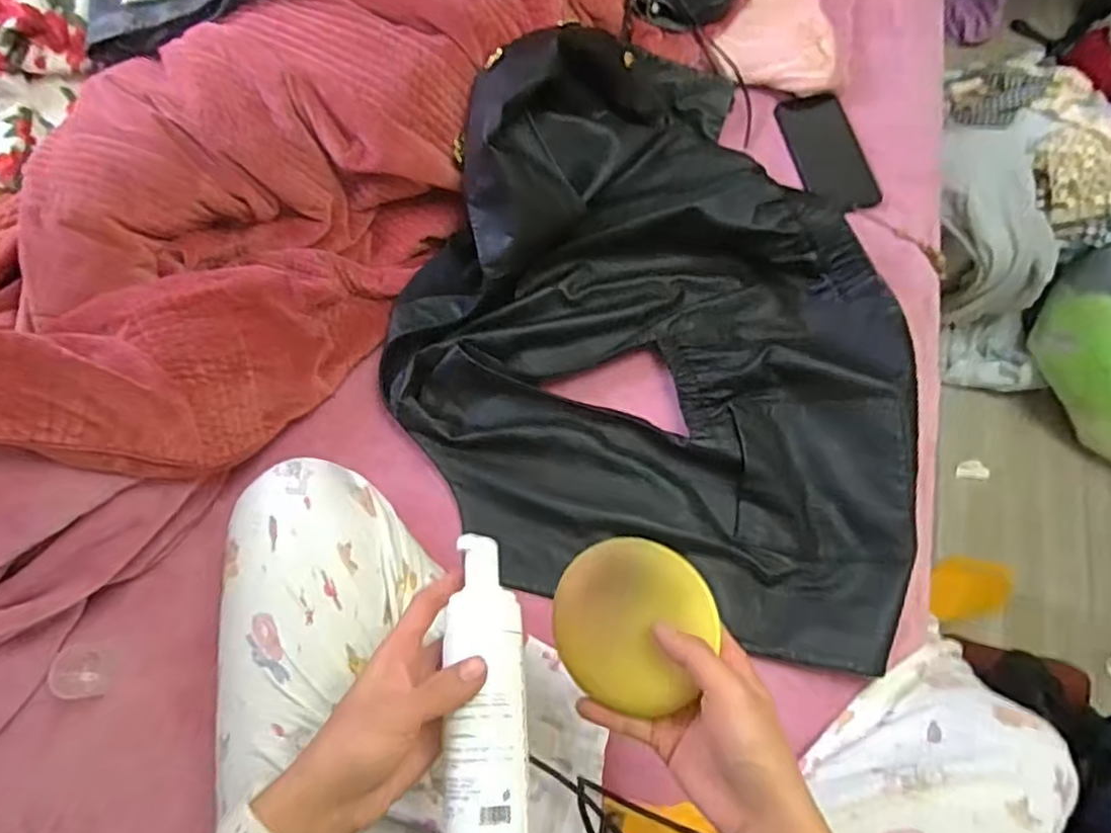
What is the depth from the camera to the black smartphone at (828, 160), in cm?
80.2
